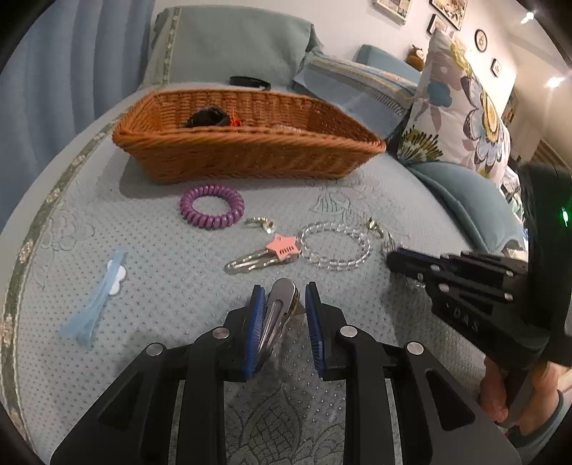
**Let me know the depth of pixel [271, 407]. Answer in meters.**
0.091 meters or so.

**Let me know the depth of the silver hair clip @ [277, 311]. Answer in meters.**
0.121 meters or so.

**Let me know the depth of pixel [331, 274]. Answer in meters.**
0.162 meters or so.

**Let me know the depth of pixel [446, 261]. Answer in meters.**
0.142 meters or so.

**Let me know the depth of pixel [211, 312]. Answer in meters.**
0.122 meters or so.

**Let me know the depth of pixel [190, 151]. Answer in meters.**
0.160 meters or so.

